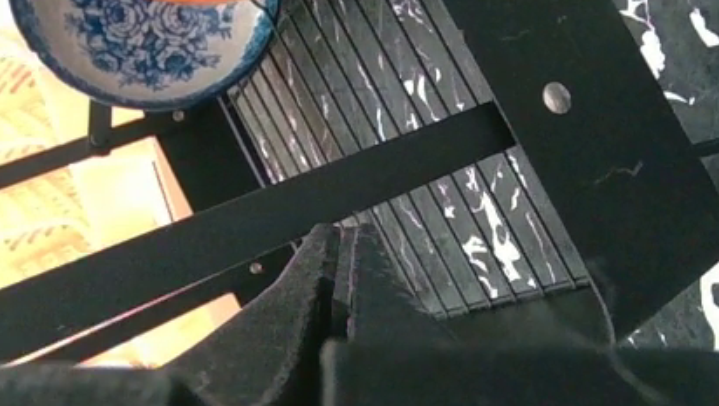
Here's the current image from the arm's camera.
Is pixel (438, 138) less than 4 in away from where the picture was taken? nope
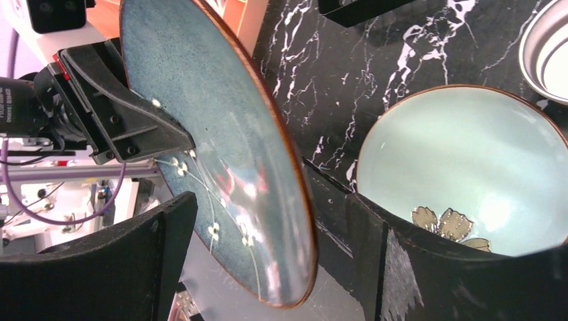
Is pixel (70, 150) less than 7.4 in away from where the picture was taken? nope
